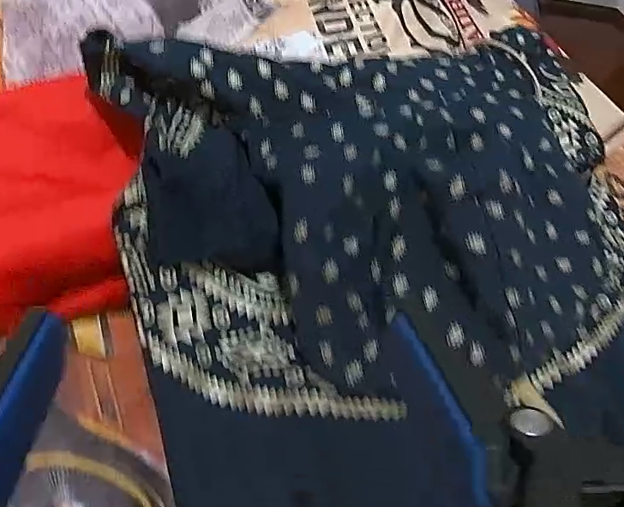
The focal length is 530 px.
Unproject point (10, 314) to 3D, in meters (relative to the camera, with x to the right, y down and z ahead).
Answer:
(-0.194, 0.045, 0.301)

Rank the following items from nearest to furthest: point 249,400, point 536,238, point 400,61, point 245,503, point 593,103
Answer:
1. point 245,503
2. point 249,400
3. point 536,238
4. point 400,61
5. point 593,103

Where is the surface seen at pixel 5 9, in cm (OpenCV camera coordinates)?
(-31.6, -25.1, 43.6)

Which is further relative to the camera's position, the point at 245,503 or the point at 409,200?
the point at 409,200

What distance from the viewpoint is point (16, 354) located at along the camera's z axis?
0.089 metres

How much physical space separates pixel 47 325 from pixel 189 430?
215 millimetres

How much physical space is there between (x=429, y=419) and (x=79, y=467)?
25.1 cm

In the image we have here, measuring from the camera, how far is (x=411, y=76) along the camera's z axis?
0.420m

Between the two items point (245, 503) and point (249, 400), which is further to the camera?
point (249, 400)

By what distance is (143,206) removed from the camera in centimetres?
32.2

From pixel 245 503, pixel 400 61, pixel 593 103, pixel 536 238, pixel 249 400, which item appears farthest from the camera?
pixel 593 103

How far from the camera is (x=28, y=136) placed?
35.8 centimetres

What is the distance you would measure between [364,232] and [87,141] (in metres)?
0.221

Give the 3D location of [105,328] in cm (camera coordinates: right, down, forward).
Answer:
(-14.0, 5.5, 34.1)

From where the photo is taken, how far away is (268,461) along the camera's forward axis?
0.285 m

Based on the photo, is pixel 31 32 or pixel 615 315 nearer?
pixel 615 315

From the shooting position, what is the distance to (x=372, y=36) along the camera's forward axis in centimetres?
55.5

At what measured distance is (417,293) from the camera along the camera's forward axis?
0.324 metres

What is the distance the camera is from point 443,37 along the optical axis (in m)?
0.579

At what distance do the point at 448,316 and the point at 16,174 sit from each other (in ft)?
1.031

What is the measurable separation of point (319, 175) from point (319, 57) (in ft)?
0.847

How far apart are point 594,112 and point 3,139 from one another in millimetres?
662

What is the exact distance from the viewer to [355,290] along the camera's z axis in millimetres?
333
